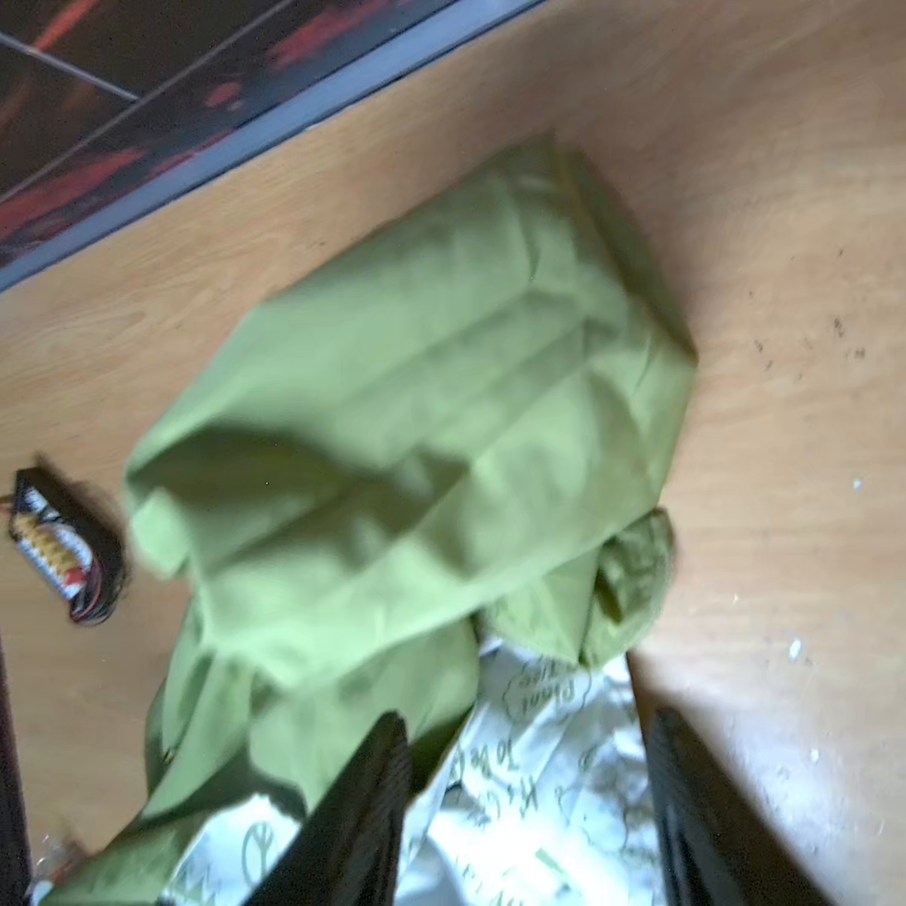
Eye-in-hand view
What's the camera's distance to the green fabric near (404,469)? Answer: It's 16.0 centimetres away.
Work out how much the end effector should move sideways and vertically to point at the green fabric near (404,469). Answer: The move is 3.5 centimetres left and 1.0 centimetres up.
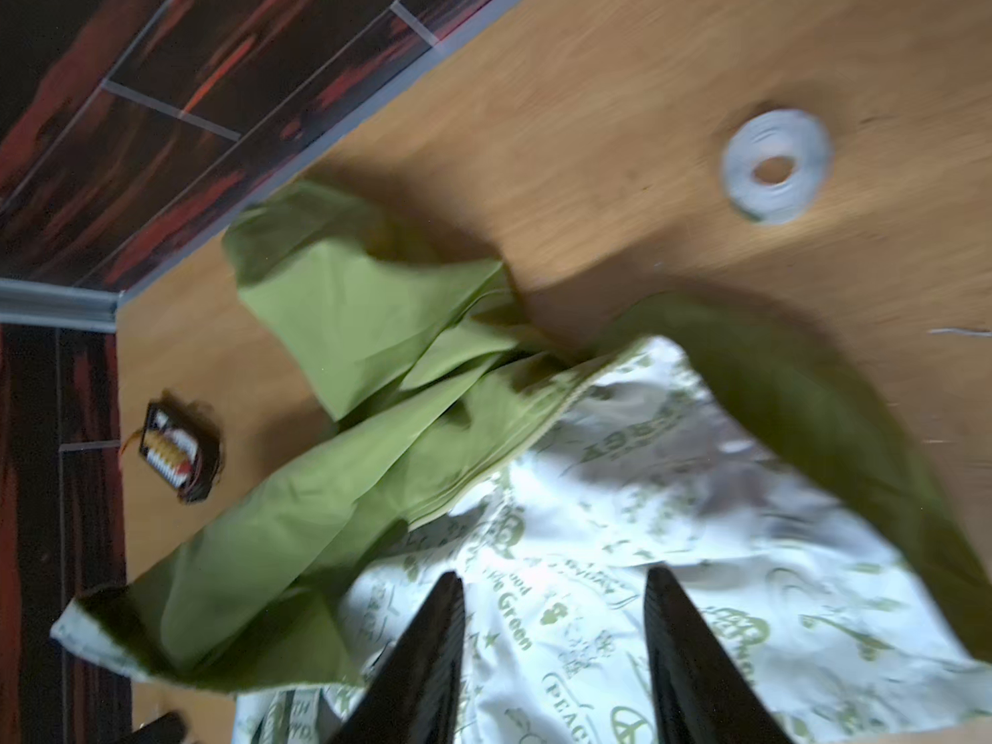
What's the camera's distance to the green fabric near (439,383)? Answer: It's 31.3 centimetres away.
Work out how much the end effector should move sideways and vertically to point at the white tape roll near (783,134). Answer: The move is 13.4 centimetres right and 7.0 centimetres up.
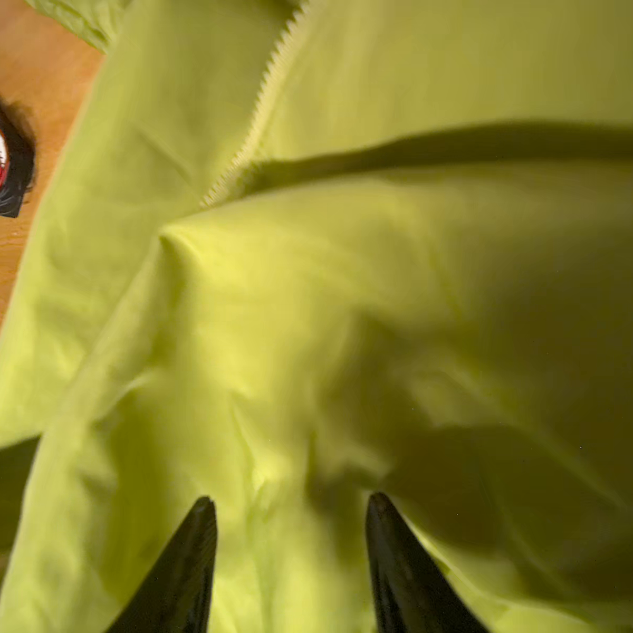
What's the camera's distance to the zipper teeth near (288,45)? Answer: It's 11.2 centimetres away.
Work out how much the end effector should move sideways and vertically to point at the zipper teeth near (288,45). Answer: The move is 0.3 centimetres right and 10.8 centimetres up.
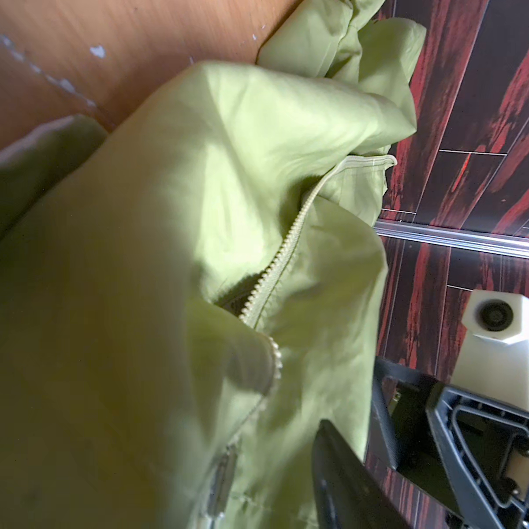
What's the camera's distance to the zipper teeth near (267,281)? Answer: It's 15.7 centimetres away.
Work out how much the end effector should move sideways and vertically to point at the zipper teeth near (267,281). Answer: The move is 1.7 centimetres right and 1.2 centimetres up.
